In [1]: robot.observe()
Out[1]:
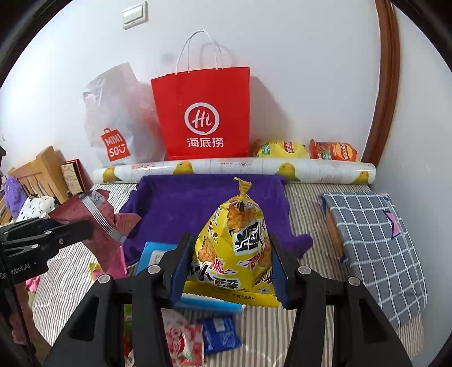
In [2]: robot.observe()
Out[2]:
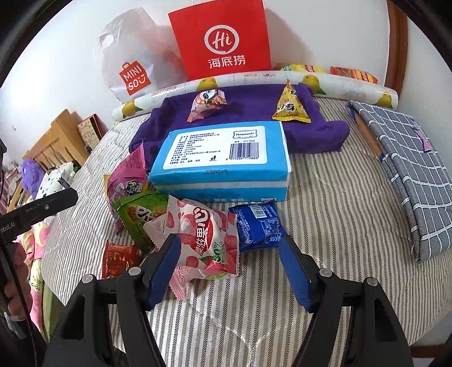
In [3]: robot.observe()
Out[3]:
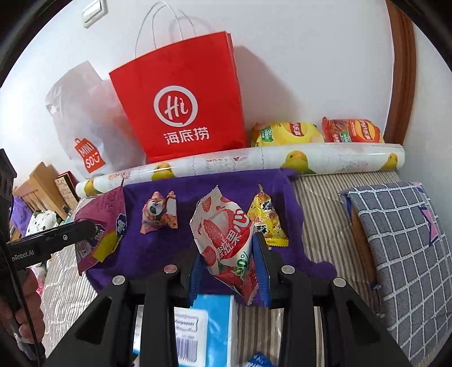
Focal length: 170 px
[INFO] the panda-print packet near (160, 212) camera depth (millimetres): 240
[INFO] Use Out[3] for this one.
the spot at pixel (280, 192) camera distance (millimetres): 266
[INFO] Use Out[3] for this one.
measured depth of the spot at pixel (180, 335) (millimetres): 117
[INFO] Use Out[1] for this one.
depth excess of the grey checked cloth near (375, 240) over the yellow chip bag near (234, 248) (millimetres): 167
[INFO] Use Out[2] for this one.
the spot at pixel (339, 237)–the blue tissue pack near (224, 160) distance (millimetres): 151
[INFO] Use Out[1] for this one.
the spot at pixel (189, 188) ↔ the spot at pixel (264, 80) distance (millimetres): 359
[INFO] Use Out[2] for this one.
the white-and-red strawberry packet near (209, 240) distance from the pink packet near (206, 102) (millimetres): 262
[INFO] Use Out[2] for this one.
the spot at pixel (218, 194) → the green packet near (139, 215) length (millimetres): 91
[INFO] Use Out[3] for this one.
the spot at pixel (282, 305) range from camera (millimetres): 66
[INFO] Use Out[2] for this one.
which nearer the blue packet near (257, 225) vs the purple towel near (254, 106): blue packet
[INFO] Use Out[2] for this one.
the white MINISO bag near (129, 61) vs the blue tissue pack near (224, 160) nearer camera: blue tissue pack
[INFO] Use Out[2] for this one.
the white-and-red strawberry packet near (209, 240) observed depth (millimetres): 147
